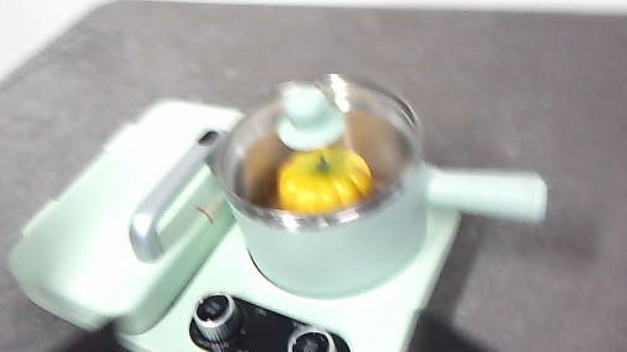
1. From the camera, which is not to the left of the other, the pumpkin near x=325, y=180 or the chrome handle near x=144, y=235?
The pumpkin
2. If the gripper needs to reach the pumpkin near x=325, y=180, does it go left or right from the camera's viewpoint?
Right
3. Scanning the image from right to left, is the chrome handle near x=144, y=235 passed before the lid near x=354, y=124?
No
